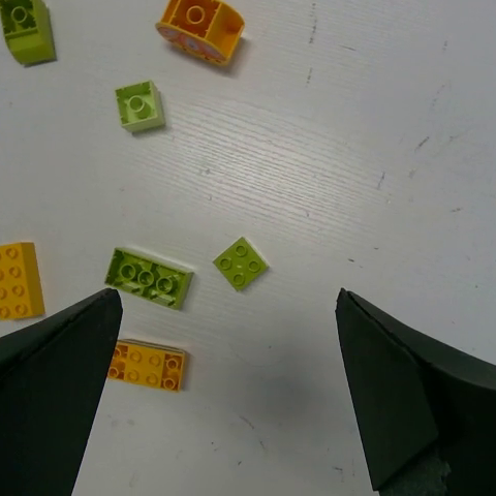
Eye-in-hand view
what's the real distance the lime green lego at (137,100) to the orange lego at (13,268)
No need to be exact. Write numbers in words.
Seventeen centimetres
How wide should I open the fingers to get around the lime green lego at (137,100)? No need to be exact. Write numbers in words.
Three centimetres
What's the camera's distance to the orange lego at (13,268)? No need to be exact. Write numbers in words.
Thirty-four centimetres
